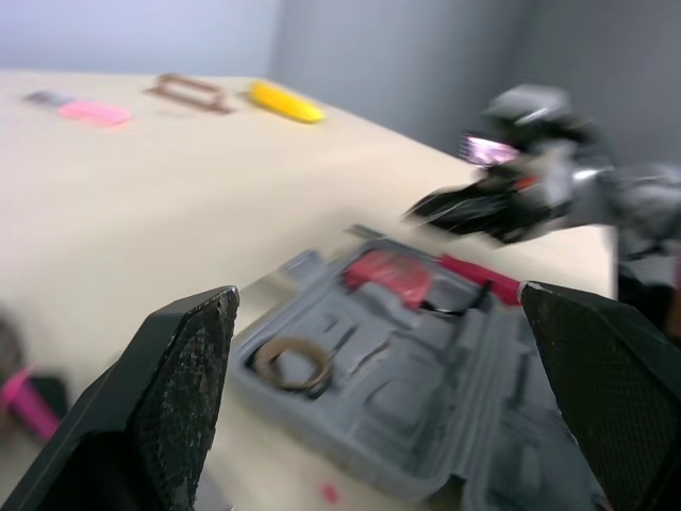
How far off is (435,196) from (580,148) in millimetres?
110

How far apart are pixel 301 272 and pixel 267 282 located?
27mm

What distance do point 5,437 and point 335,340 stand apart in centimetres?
16.0

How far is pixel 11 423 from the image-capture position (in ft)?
0.552

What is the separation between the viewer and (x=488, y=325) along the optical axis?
11.72 inches

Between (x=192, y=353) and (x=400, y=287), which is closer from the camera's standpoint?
(x=192, y=353)

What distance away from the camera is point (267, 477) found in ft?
0.627

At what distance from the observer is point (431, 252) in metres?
0.412

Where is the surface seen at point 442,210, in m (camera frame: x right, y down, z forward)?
(0.075, -0.037, 0.315)

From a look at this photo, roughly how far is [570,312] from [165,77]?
73.2cm

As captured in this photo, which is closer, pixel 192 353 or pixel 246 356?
pixel 192 353

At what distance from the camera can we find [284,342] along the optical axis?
232 mm

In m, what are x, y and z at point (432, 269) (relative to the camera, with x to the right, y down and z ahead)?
(0.074, 0.009, 0.346)

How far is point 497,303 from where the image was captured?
1.053 feet

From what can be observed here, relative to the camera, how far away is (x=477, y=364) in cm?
26.0

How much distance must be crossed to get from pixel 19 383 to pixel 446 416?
20.0 cm

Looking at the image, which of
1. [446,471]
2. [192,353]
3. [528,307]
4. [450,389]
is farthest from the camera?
[450,389]

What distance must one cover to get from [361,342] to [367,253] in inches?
4.05

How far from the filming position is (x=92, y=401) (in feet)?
0.189

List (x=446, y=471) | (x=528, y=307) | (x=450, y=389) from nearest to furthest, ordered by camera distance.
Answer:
(x=528, y=307)
(x=446, y=471)
(x=450, y=389)

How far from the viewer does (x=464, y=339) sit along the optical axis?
0.278 meters

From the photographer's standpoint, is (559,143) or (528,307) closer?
(528,307)

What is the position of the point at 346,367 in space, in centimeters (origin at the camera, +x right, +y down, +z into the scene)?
(0.2, 6.1, 23.4)
